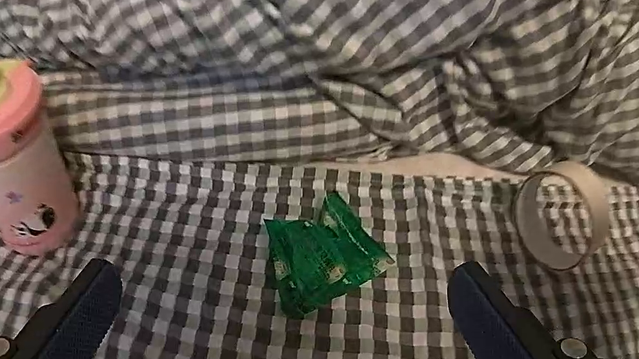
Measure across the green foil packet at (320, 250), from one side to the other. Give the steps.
Real span ≈ 5.6 cm
Edge pixels: (305, 220), (343, 295)
Span in pixels = √((343 - 305)² + (295 - 220)²) = 84 px
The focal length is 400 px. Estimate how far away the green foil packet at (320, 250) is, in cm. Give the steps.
Depth = focal length · real span / span in pixels = 400 · 5.6 / 84 = 26.7 cm
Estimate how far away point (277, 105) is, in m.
0.31
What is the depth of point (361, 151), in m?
0.34
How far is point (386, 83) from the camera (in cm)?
31.0
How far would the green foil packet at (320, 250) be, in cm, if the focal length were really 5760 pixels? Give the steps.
Depth = focal length · real span / span in pixels = 5760 · 5.6 / 84 = 384.0 cm
